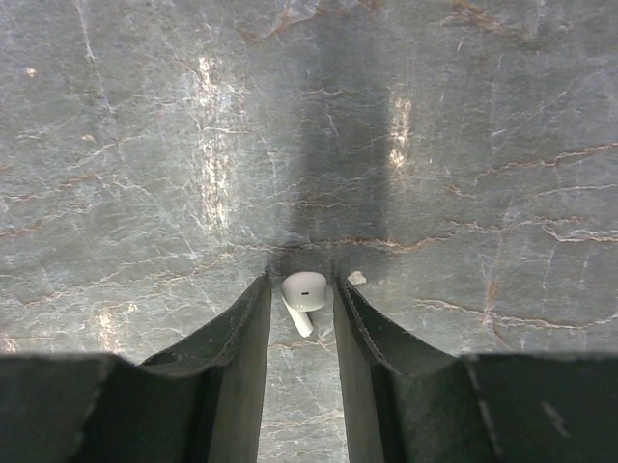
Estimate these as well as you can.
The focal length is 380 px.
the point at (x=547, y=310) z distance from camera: 15.0 cm.
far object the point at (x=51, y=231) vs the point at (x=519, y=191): The point at (x=51, y=231).
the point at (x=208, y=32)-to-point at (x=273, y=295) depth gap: 3.9 cm.
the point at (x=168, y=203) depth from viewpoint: 14.2 cm.
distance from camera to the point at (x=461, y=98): 12.0 cm.
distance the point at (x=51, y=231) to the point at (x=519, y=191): 17.9 cm.
